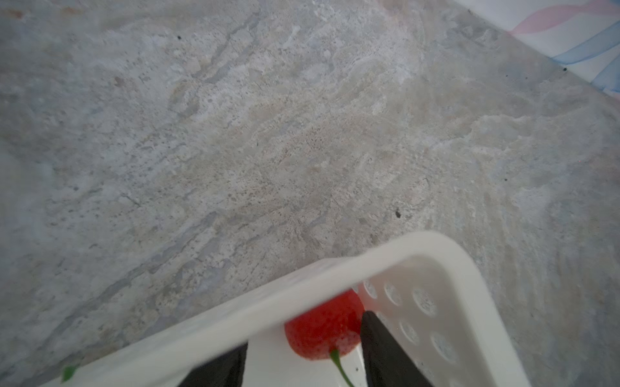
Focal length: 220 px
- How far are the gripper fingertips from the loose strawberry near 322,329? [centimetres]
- 0.9 centimetres
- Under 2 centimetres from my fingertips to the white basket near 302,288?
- nope
